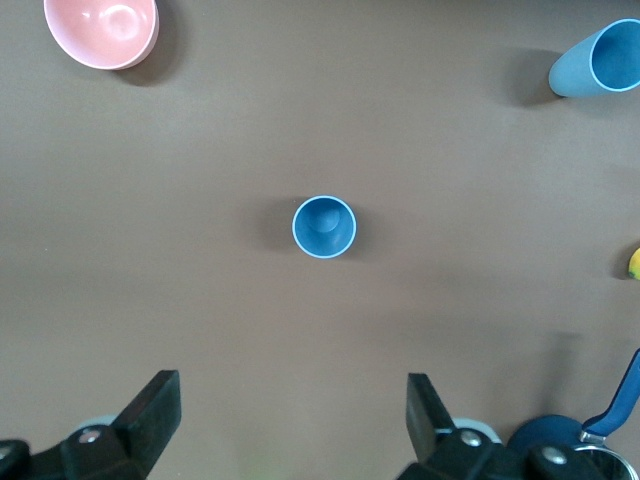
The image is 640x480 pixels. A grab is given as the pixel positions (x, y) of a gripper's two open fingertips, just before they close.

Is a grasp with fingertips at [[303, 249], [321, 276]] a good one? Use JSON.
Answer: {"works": false, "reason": "finger_hits_object"}

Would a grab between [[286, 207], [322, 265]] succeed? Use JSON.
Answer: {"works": true}

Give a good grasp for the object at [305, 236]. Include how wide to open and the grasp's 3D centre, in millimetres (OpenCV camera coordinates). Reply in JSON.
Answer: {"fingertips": [[290, 231], [358, 223]], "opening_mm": 90, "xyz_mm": [3, -18, 507]}

